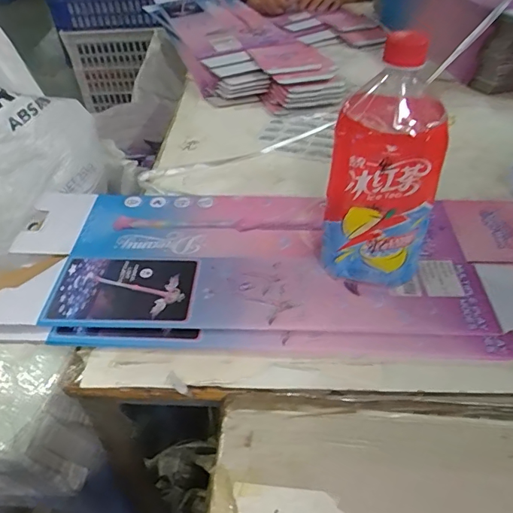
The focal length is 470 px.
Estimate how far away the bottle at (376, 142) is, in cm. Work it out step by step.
Opposite edges: (407, 30), (369, 284)
Real span ~ 22.2 cm
Apparent span = sqrt((407 - 369)**2 + (284 - 30)**2) = 257 px
Distance = focal length * real span / apparent span = 470 * 22.2 / 257 = 40.6 cm
